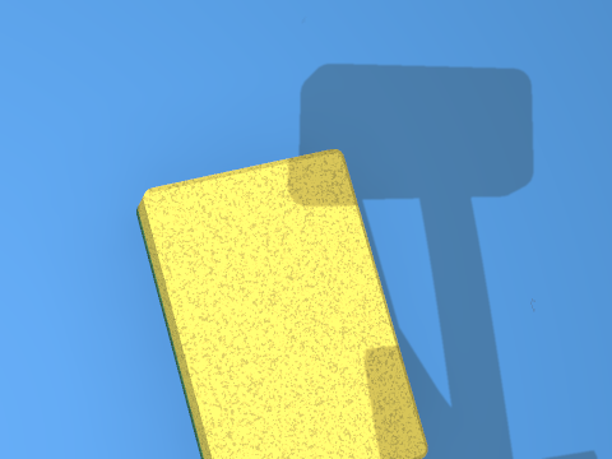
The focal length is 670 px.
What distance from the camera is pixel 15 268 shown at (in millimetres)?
226

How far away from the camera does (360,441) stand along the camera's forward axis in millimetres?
228

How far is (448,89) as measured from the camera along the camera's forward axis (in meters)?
0.295

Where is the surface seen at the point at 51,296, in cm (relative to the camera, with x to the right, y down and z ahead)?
(-8.7, 2.3, 22.8)

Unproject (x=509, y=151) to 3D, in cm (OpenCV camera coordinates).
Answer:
(9.0, -3.5, 30.1)

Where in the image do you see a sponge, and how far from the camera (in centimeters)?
(279,315), 22.5 centimeters

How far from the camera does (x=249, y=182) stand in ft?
0.751

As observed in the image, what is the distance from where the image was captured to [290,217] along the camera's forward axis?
23.2 centimetres

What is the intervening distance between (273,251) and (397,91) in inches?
3.98

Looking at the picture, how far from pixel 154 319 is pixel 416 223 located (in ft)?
0.370

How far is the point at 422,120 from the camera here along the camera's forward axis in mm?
288

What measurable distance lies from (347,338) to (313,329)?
1.3cm

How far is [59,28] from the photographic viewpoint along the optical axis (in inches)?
9.57

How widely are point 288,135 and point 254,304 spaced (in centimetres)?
7.6

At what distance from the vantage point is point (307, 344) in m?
0.227
